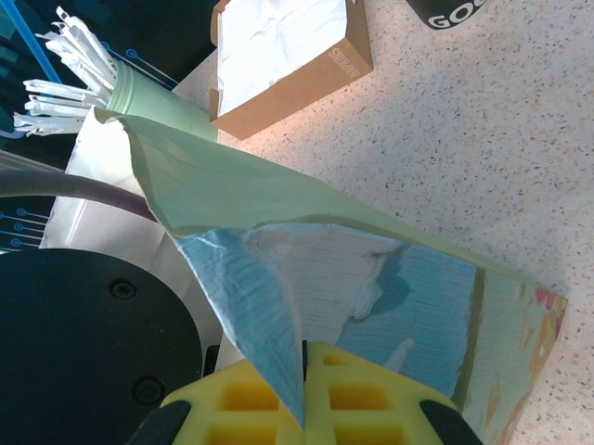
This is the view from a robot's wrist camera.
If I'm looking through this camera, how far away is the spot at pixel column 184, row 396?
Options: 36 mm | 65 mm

65 mm

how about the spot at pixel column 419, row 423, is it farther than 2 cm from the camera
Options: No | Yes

Yes

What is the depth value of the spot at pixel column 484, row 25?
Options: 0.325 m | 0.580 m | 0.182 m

0.325 m

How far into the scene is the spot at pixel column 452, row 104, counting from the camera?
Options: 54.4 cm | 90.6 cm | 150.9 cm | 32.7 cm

32.7 cm

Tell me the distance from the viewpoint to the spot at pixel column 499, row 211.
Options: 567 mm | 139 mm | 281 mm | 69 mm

281 mm

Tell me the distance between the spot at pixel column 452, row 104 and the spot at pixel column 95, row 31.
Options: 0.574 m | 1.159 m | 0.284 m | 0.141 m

0.574 m

